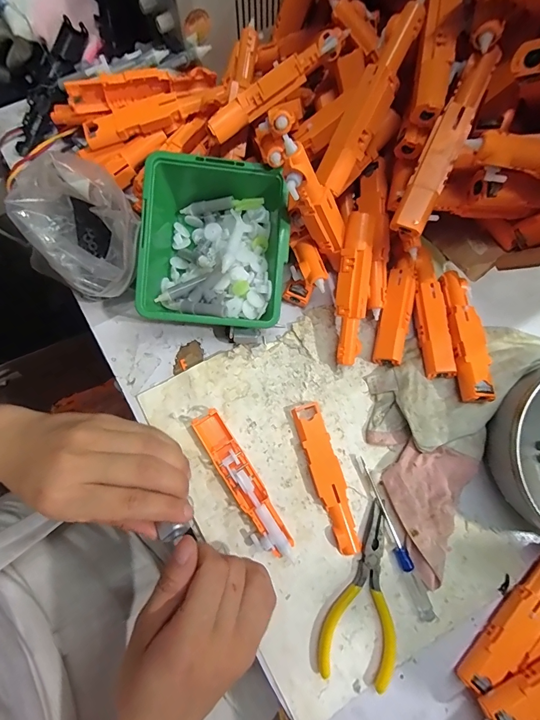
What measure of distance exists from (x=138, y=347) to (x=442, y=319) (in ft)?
0.848

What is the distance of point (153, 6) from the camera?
0.997 ft

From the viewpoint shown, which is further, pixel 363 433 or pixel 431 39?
pixel 363 433

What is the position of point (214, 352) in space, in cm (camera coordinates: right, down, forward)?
(-4.8, -0.6, 31.8)

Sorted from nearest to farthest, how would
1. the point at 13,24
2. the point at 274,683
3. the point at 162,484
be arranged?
the point at 162,484 → the point at 274,683 → the point at 13,24

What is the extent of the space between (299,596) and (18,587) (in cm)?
21.8

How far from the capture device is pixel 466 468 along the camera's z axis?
0.295m

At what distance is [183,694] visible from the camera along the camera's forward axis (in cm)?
19.2

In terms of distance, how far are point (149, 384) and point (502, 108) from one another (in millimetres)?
329

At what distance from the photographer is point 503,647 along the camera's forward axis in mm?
265

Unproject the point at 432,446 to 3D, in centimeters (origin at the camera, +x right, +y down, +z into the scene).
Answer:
(12.9, 6.9, 29.2)

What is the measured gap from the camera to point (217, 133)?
278 mm

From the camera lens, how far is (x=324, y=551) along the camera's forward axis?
0.291m

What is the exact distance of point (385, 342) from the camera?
308 mm

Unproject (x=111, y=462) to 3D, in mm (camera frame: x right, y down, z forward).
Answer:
(-92, 60, 213)

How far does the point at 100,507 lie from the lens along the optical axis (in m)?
0.208

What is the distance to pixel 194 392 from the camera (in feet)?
1.010

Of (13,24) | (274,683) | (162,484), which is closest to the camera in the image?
(162,484)

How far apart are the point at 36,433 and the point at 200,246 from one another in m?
0.183

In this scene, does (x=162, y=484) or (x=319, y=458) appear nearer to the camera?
(x=162, y=484)

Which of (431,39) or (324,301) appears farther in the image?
(324,301)

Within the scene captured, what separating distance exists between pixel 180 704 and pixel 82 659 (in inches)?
5.68

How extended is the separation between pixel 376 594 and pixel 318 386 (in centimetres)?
16.6
